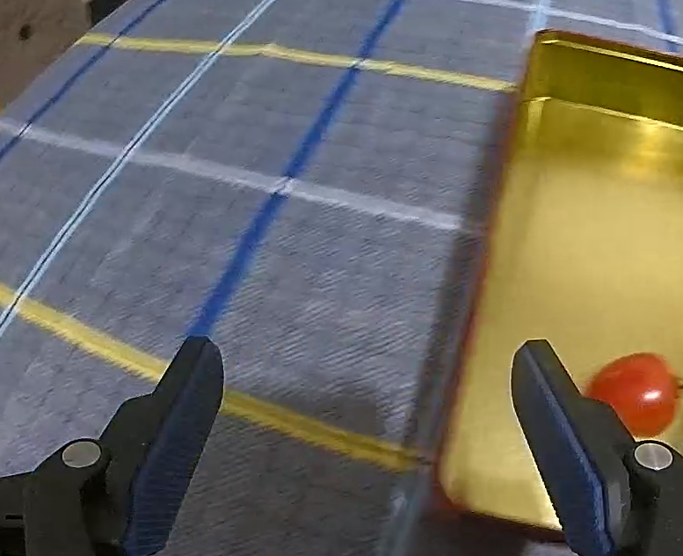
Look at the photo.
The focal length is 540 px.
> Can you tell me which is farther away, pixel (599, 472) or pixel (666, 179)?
pixel (666, 179)
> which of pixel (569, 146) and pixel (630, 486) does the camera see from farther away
pixel (569, 146)
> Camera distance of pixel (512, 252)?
~22.7 cm
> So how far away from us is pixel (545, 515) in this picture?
~16.7 cm
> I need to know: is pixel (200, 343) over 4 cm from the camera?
yep
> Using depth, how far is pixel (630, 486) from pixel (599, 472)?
~0.7 cm
